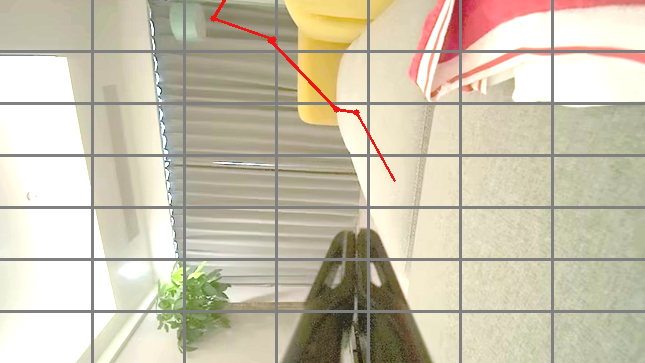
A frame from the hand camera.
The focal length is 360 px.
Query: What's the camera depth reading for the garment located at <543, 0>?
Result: Roughly 0.14 m from the viewpoint.
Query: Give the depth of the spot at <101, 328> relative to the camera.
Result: Somewhere near 3.20 m.
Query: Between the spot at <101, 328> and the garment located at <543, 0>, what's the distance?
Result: Close to 3.91 m.
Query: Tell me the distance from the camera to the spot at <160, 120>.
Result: 3.69 m or so.
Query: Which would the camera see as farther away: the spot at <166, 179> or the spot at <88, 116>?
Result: That would be the spot at <166, 179>.
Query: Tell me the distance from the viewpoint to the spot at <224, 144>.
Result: About 3.79 m from the camera.
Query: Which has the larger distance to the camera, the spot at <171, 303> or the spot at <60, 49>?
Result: The spot at <171, 303>, by depth.
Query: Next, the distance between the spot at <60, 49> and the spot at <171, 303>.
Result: The distance is about 2.21 m.
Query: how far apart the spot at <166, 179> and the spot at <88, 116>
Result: They're about 0.98 m apart.
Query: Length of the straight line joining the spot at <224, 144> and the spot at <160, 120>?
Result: Close to 0.63 m.
